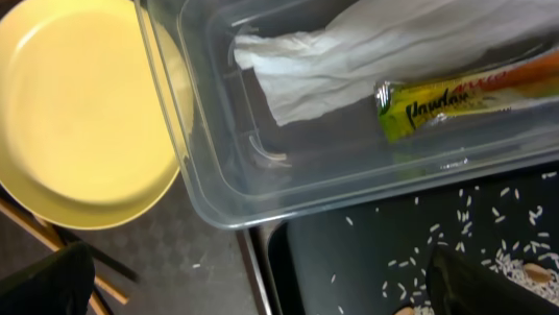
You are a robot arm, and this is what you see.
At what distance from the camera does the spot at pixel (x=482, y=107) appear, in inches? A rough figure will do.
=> ~8 in.
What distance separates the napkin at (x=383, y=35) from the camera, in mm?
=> ~220 mm.
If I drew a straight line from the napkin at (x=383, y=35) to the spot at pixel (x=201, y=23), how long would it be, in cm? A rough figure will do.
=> ~13 cm.
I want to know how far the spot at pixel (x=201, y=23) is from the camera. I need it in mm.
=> ~243 mm.
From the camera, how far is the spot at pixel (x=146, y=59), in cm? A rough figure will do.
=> ~26 cm.
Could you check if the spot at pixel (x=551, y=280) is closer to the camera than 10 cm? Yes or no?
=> No.
